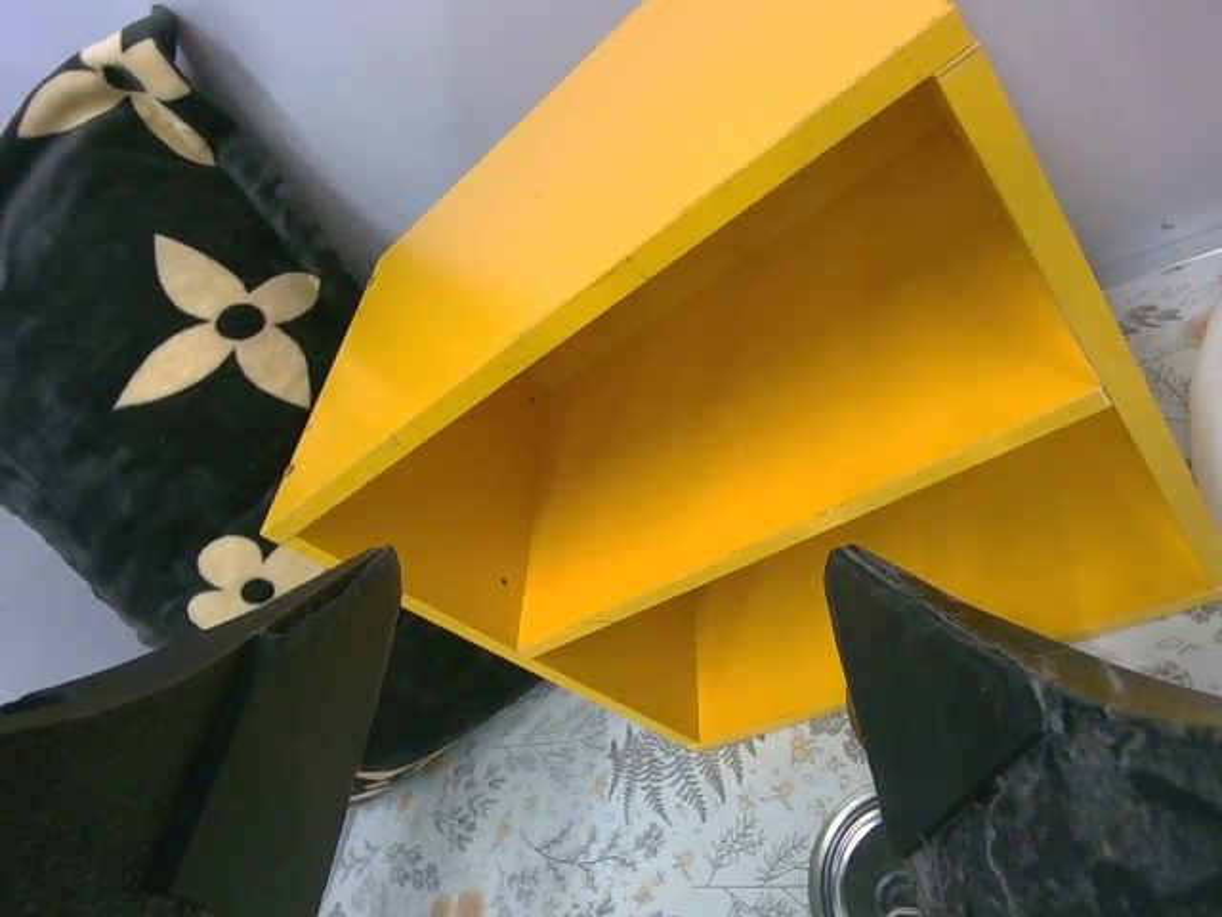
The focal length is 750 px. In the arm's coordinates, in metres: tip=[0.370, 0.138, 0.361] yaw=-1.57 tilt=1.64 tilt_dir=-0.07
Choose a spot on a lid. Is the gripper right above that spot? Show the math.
Lid: pixel (860, 877)
Where the gripper would land: (963, 797)
Error right in the image ≈ -0.079 m
Error up in the image ≈ 0.010 m, ignoring height (the point only appears below the landing spot because of the viewpoint)
Image right, in the arm's axes = (cos(yaw), sin(yaw)) = (cos(-1.57), sin(-1.57)) = (0.001, -1.000)
Image up, in the arm's axes = (-sin(yaw), cos(yaw)) = (1.000, 0.001)
Move = error right · image right + error up · image up = -0.079 · (0.001, -1.000) + 0.010 · (1.000, 0.001) = (0.010, 0.079) m
New position = tip + move = (0.370, 0.138) + (0.010, 0.079) = (0.380, 0.217) m
Length of the move = √(0.010² + 0.079²) = 0.080 m
Lined up (within 0.02 m)? 0.080 ≥ 0.02, so no
